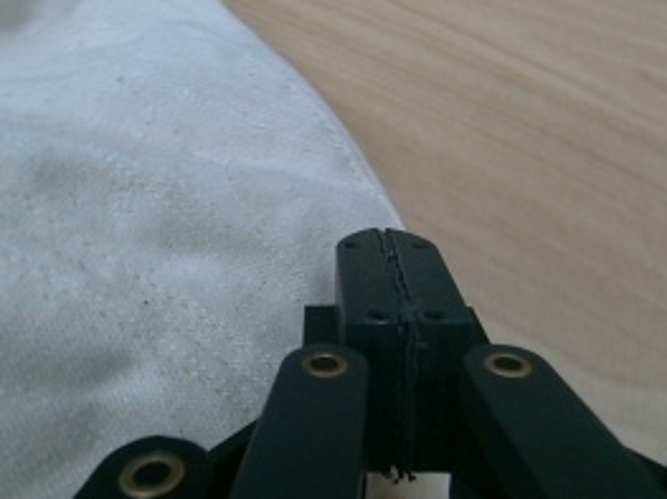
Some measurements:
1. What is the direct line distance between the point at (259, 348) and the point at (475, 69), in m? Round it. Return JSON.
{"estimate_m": 0.12}
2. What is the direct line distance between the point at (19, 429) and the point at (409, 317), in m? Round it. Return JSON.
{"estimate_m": 0.08}
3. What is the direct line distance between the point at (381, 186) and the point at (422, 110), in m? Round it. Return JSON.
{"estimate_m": 0.04}
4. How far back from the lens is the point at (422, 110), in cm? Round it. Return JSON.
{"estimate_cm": 17}
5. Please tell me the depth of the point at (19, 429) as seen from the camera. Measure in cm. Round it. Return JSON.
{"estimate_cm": 11}
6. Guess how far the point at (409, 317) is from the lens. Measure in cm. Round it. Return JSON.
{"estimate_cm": 8}
